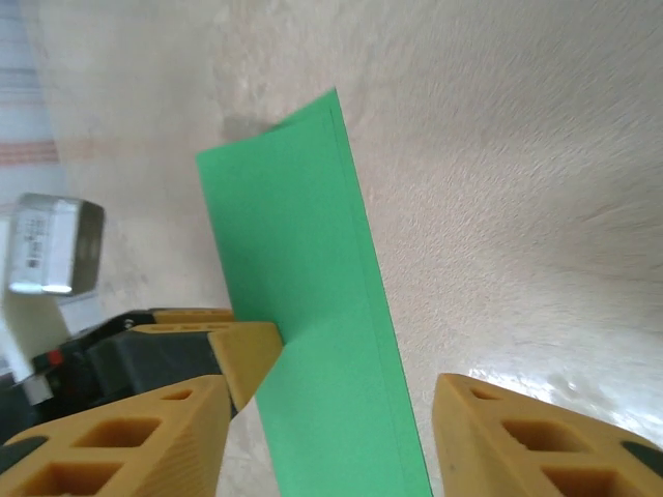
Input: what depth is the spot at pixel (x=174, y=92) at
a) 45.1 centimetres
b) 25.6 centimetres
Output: b)
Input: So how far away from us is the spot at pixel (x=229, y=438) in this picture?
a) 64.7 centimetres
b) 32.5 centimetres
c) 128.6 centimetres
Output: b)
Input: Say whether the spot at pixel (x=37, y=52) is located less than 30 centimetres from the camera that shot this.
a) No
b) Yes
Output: a)
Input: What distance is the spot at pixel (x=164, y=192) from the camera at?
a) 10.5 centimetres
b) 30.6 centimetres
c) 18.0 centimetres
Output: b)
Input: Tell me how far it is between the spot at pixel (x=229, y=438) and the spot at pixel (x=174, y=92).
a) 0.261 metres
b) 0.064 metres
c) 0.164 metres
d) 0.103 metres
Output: a)
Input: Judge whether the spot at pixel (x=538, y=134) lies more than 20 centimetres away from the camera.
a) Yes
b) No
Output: b)
